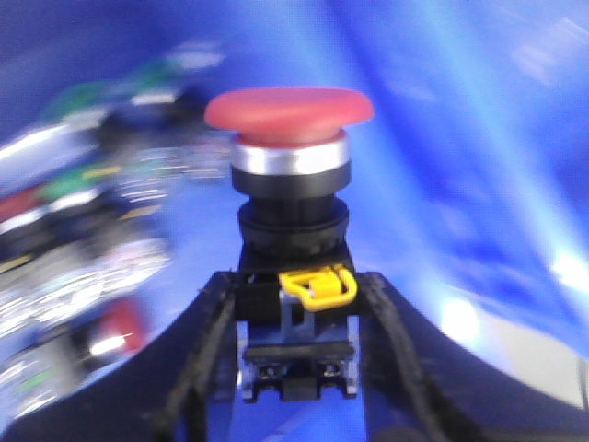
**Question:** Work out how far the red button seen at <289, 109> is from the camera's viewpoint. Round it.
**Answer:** ~10 centimeters

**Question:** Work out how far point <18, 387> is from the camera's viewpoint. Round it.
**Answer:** ~25 centimeters

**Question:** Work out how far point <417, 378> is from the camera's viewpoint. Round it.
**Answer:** ~7 centimeters

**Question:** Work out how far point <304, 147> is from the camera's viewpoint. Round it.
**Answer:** ~10 centimeters

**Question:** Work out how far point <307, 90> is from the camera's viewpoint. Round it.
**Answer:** ~11 centimeters

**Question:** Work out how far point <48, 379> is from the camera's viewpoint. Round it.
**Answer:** ~26 centimeters

